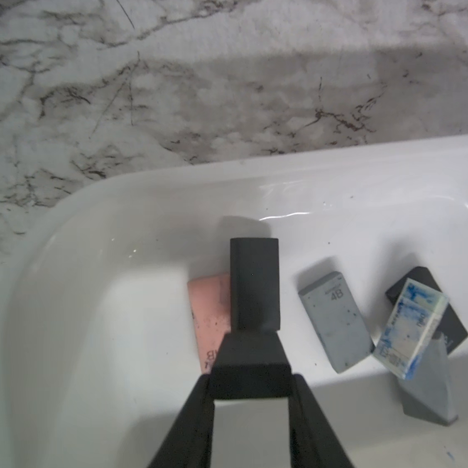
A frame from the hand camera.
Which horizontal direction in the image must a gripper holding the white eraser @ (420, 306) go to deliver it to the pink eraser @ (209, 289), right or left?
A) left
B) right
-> A
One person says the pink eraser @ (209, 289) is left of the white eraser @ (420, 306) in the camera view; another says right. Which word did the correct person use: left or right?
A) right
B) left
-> B
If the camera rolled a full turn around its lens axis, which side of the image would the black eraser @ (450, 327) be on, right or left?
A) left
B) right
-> B
